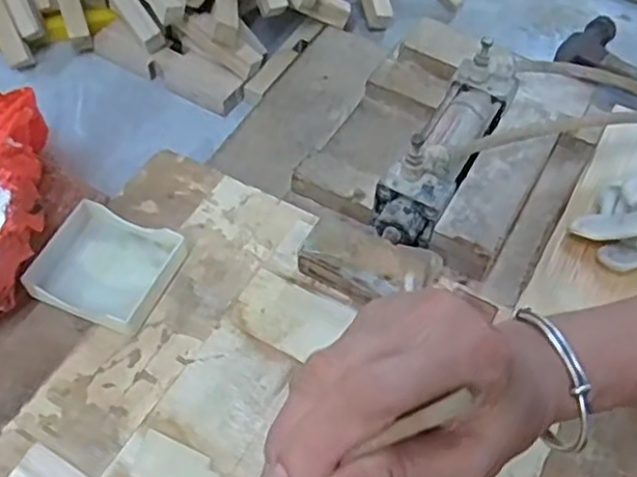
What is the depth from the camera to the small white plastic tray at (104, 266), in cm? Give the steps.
Edge pixels: (48, 241), (165, 289)
Physical size parallel to the image plane ~ 8.0 cm
Apparent size = sqrt((165 - 48)**2 + (289 - 241)**2) = 126 px
Focal length ~ 680 px
Distance = focal length * physical size / apparent size = 680 * 8.0 / 126 = 43.2 cm
